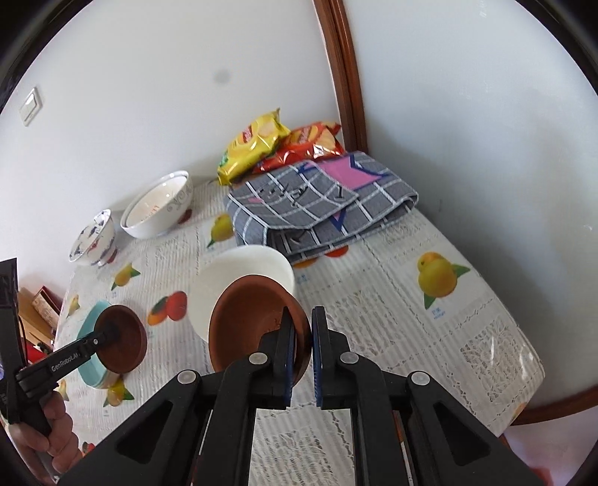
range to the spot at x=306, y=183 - 14 inches
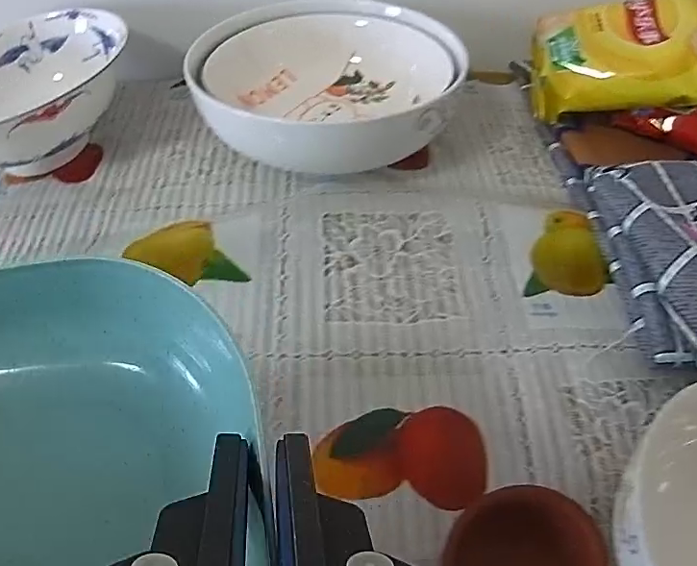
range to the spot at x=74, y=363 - 6 inches
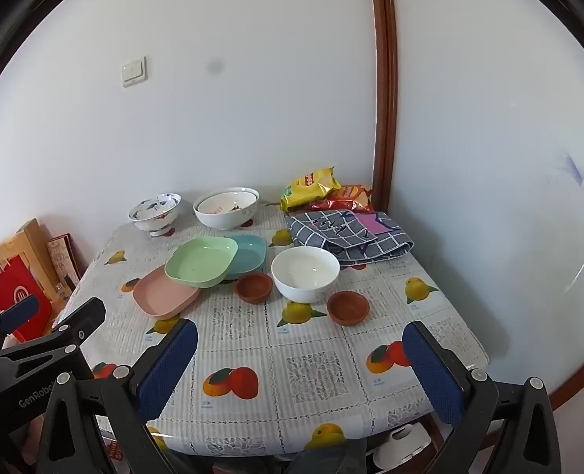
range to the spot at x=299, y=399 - 11 inches
